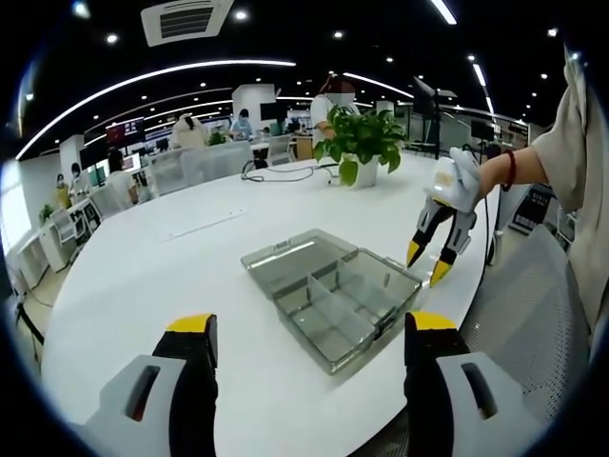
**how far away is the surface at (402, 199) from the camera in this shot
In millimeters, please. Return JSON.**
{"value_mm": 617}

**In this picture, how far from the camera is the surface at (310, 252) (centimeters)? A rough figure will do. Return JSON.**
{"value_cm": 34}

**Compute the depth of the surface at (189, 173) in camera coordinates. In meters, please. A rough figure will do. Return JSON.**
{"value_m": 0.96}

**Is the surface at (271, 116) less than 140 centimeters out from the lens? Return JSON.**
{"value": false}

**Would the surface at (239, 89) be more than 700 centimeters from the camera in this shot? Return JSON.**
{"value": false}

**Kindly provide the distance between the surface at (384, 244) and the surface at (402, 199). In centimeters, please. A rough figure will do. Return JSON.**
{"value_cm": 30}

